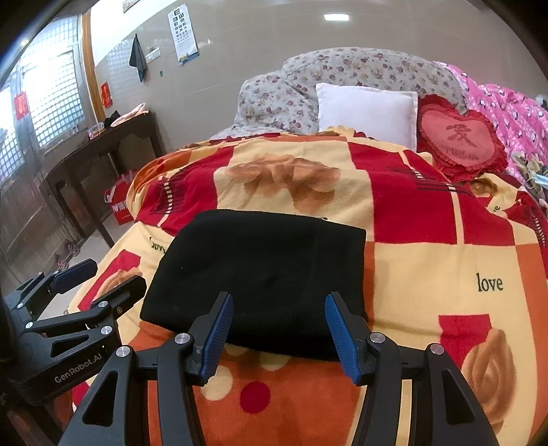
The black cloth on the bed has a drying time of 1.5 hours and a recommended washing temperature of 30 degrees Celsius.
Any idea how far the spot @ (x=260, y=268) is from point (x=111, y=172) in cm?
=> The actual distance between the spot @ (x=260, y=268) and point (x=111, y=172) is close to 247.5 centimeters.
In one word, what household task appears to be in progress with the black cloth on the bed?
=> Folding
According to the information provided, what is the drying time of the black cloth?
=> The drying time of the black cloth is 1.5 hours.
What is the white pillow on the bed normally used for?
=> It is normally used to support a person's head while resting or sleeping.
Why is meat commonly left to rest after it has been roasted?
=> Resting helps the meat retain its juices when it is carved.
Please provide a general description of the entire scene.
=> The photo shows a room with a bed covered by a colourful patterned sheet, on which a piece of black cloth is lying. Black robotic grippers are visible in the foreground. A plain wall stands behind the bed, and a window and a dark table are on the left.
